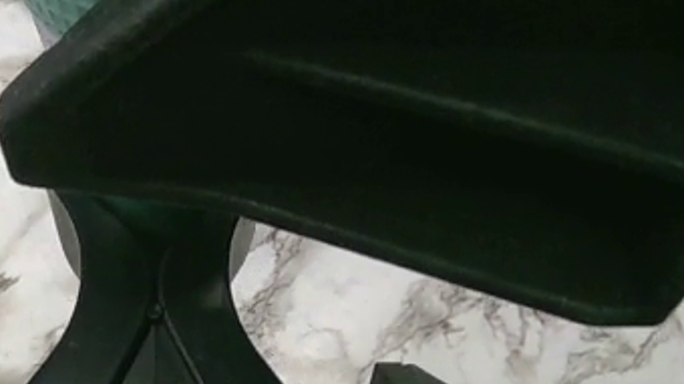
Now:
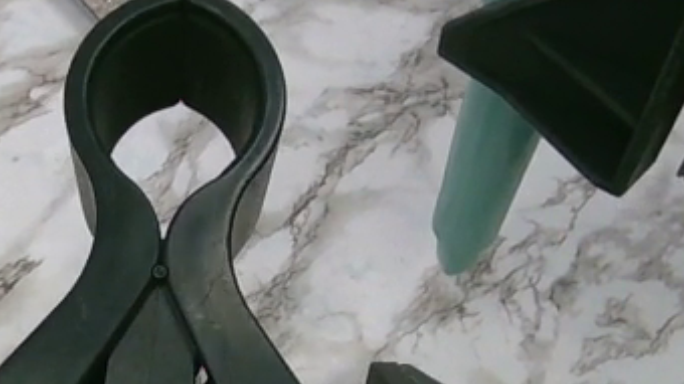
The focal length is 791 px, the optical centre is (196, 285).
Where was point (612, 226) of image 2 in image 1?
hidden
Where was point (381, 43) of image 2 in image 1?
hidden
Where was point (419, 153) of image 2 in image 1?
hidden
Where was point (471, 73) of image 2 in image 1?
moved
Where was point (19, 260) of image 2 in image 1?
out of view
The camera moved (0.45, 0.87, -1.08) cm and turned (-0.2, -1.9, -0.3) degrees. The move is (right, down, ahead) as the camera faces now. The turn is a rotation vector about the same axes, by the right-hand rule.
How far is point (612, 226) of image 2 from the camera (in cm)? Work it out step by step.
Same point in image 1: hidden, so can't triangulate
Depth ~ 53.8 cm
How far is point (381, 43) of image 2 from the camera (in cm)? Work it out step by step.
Same point in image 1: hidden, so can't triangulate
Depth ~ 60.2 cm
